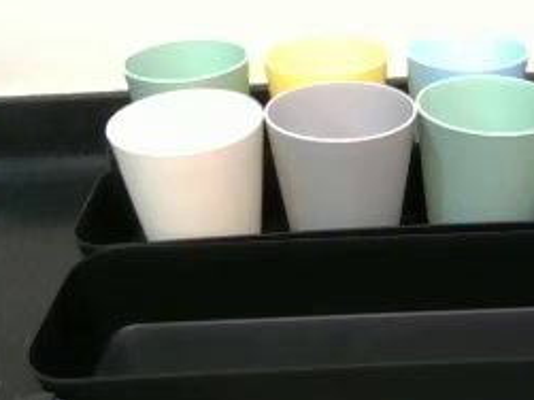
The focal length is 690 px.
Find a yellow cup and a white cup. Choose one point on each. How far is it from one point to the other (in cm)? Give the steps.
Yellow cup: pixel (341, 54), depth: about 47.4 cm
White cup: pixel (207, 158), depth: about 32.6 cm
Difference in the image plane: about 10.6 cm
Depth difference = 47.4 - 32.6 = 14.8 cm
Straight-line distance = sqrt(difference in the image plane^2 + depth difference^2) = sqrt(10.6^2 + 14.8^2) = 18.2 cm
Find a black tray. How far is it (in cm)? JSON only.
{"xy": [288, 335], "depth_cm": 34.6}
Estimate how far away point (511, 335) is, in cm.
34.3
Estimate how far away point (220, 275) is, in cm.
34.1
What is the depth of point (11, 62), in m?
0.502
